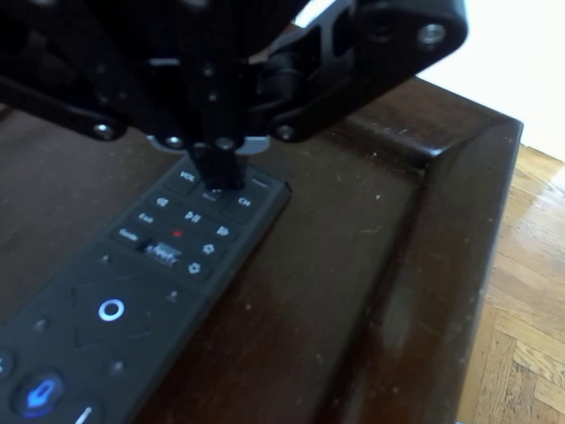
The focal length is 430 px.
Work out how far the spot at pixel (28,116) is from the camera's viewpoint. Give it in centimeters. 20.7 cm or so.
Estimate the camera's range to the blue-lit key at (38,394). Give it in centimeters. Depth: 11.6 cm.
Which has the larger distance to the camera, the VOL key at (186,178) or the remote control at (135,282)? It would be the VOL key.
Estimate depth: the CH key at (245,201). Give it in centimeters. Around 16.7 cm.
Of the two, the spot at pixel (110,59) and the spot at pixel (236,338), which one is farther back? The spot at pixel (236,338) is the farther one.
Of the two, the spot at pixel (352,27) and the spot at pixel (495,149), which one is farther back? the spot at pixel (495,149)
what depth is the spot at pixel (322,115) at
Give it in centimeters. It's 11.2 cm away.
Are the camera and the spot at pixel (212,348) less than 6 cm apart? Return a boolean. False
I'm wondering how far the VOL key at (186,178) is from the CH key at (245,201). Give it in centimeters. That's roughly 2.5 cm.
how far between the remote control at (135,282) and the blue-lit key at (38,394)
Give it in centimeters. About 3.8 cm, straight-line.
